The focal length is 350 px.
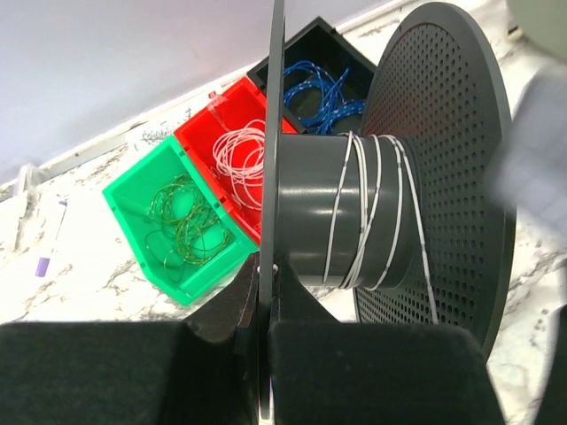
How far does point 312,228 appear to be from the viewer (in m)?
0.15

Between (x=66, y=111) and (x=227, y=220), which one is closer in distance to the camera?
(x=227, y=220)

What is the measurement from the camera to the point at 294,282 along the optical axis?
0.11 m

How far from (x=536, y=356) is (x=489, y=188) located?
1.172ft

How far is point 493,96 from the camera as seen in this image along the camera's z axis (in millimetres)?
104

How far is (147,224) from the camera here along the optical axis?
0.47 metres

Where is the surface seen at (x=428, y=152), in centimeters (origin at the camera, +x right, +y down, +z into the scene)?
(5.8, -2.6, 14.1)

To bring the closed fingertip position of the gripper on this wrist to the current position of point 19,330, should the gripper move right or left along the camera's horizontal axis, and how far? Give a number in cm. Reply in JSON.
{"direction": "left", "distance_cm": 1.9}

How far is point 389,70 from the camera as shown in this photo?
7.06 inches

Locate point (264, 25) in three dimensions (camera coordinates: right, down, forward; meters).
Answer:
(-0.031, -0.273, 0.491)

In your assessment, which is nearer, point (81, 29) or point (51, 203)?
point (81, 29)

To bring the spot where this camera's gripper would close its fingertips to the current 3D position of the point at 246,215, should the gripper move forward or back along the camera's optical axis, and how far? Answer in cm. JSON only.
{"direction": "forward", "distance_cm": 30.4}

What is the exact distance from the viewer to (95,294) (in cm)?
50.6

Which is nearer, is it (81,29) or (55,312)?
(81,29)

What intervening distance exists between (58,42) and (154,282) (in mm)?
319

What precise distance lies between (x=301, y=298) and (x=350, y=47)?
404 mm

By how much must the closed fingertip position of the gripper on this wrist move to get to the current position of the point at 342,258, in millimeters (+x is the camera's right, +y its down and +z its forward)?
(32, 0, 9)

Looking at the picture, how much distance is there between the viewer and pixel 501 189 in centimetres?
9.9

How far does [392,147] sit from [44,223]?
603 mm

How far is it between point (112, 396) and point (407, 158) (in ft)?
0.48

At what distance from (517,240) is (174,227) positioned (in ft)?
1.43

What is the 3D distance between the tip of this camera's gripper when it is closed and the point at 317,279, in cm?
3.0

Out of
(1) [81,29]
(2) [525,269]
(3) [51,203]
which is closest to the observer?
(2) [525,269]

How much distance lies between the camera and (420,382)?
30 millimetres

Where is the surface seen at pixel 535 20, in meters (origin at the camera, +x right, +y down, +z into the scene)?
(0.287, -0.226, 0.396)

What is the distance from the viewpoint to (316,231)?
151 mm

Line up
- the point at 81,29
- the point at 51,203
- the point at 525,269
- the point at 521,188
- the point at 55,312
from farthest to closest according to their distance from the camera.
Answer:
the point at 51,203
the point at 55,312
the point at 81,29
the point at 525,269
the point at 521,188
